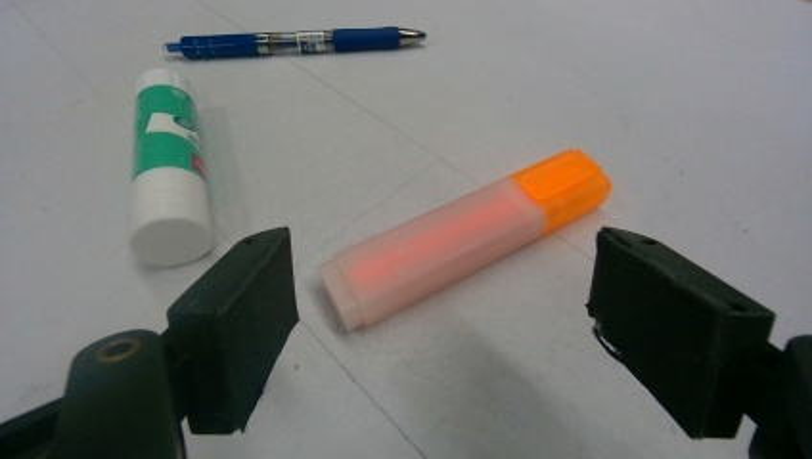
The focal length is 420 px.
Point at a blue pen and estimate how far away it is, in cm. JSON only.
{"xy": [339, 41], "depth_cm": 23.9}
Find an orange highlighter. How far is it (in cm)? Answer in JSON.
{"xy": [383, 272], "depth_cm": 13.6}
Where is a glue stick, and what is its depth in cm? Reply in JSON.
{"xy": [173, 234], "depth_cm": 14.0}
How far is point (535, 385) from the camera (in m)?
0.128
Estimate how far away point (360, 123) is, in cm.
20.5
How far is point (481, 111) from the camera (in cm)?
21.1
